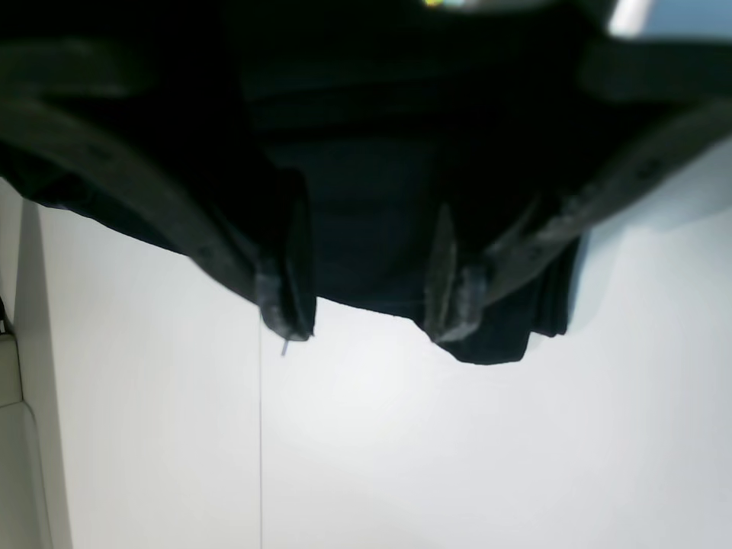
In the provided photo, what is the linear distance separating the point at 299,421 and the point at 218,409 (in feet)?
0.29

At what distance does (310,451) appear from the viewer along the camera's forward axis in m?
0.25

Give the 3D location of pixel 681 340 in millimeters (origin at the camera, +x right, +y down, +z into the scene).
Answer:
(105, 22, 134)

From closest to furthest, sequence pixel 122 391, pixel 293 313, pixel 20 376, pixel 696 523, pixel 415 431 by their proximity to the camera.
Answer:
pixel 293 313
pixel 696 523
pixel 415 431
pixel 122 391
pixel 20 376

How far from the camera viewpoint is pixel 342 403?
0.749 ft

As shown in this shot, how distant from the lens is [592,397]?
152mm

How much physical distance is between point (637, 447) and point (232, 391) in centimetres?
24.7

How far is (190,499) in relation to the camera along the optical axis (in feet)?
1.12

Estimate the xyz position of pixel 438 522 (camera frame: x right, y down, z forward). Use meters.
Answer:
(0.035, 0.122, 0.198)

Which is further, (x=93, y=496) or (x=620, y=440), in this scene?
(x=93, y=496)

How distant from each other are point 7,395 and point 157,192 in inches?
31.69

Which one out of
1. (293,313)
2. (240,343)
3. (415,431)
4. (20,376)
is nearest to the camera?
(293,313)

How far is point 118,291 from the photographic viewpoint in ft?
1.27

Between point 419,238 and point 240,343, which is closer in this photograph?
point 419,238

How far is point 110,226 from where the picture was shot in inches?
14.73

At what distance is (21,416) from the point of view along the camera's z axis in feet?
2.14

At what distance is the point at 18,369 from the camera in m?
0.65

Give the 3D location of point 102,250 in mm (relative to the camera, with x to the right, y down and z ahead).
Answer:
(-255, -23, 397)

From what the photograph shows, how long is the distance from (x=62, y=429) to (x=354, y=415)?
508 mm

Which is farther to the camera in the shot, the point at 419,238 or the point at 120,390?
the point at 120,390

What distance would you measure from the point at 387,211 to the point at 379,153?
0.090ft

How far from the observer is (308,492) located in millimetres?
253
